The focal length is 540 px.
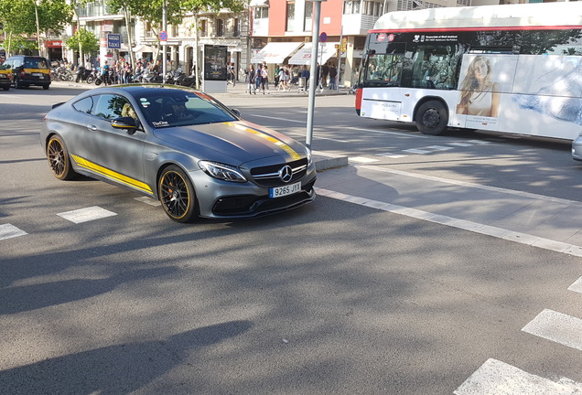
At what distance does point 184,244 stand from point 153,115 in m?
1.92

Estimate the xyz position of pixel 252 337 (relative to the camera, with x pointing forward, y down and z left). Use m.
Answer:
(3.80, 0.98, 0.27)

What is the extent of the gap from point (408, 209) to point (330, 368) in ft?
13.8

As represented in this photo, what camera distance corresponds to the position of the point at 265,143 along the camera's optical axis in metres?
6.55

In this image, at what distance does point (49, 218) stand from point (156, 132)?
1.62 metres

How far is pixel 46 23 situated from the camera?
53.8 m

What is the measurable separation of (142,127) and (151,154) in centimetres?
43

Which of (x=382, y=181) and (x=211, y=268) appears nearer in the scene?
(x=211, y=268)

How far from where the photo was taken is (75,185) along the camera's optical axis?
799 centimetres

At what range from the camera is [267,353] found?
3.60 metres

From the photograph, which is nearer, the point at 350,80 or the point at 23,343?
the point at 23,343

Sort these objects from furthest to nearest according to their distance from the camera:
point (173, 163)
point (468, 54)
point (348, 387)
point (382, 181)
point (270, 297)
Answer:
point (468, 54)
point (382, 181)
point (173, 163)
point (270, 297)
point (348, 387)

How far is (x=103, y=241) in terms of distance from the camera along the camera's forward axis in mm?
5684

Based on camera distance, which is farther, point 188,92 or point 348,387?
point 188,92

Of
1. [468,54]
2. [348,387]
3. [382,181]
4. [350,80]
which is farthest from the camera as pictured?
[350,80]

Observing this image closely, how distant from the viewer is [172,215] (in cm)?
632

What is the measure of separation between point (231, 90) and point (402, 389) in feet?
116

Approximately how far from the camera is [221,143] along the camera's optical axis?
20.6 ft

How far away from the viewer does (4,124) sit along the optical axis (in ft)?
46.3

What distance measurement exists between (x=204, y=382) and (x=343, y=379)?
2.75 feet

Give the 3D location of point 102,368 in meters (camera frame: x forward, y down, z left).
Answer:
(3.36, 1.06, 1.16)

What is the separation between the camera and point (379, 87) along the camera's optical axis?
16.4 m

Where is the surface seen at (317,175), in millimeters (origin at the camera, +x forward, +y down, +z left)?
(9148, -377, -454)
